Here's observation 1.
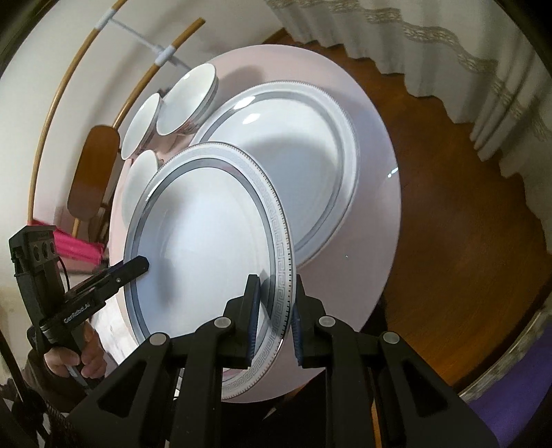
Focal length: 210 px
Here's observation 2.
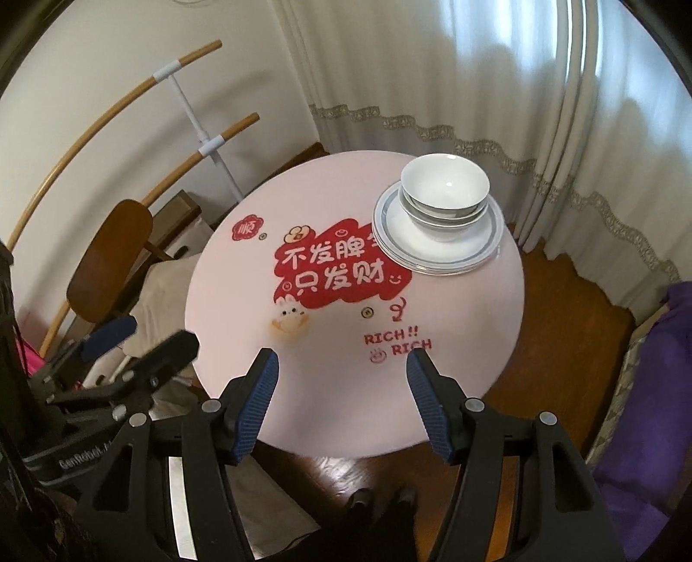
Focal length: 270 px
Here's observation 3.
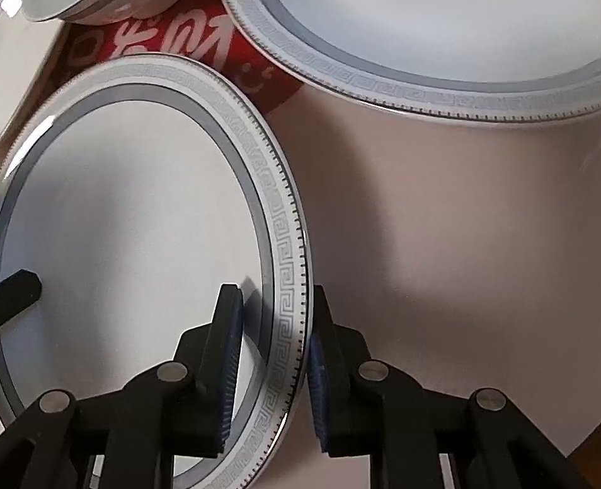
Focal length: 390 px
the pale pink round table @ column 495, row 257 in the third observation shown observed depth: 10.7 cm.
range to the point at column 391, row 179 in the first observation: 15.1 cm.
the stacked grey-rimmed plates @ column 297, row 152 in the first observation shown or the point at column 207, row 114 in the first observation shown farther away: The point at column 207, row 114 in the first observation shown.
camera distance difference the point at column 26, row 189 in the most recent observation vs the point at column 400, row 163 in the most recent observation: 4.8 cm.
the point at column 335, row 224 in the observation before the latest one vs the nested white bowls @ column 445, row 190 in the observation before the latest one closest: The nested white bowls @ column 445, row 190 in the observation before the latest one.
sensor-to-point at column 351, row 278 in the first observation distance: 15.4 cm.
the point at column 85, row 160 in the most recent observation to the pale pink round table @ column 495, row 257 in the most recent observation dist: 16.9 cm.
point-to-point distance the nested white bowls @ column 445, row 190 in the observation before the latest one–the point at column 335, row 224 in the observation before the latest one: 20.8 cm.
